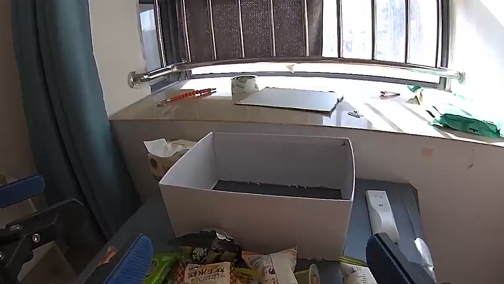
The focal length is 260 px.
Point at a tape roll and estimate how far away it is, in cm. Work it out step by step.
Position in the image: (241, 84)
Edge pixels: (231, 85), (256, 83)
Span in the image = sqrt((256 - 231)^2 + (85 - 83)^2) = 25 px
Physical span ≈ 8.5 cm
Distance from the camera = focal length * physical span / span in the image = 260 * 8.5 / 25 = 88.4 cm
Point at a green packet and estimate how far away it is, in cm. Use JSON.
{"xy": [162, 263], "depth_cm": 34.1}
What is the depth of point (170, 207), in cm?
39.9
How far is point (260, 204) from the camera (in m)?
0.357
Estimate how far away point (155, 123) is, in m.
0.681
